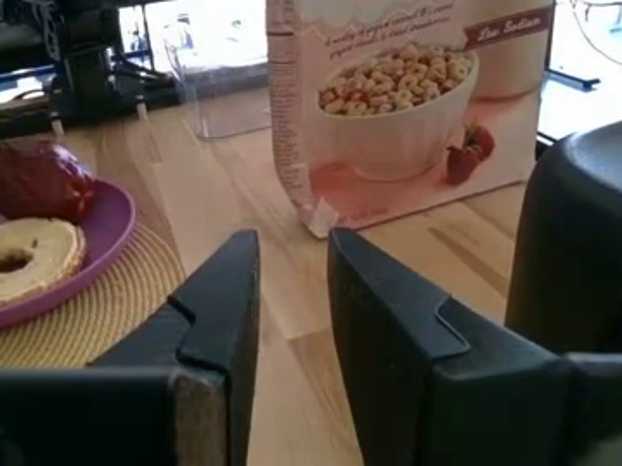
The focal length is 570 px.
Compared with the jaws, the red fruit near <463, 160> is off to the right.
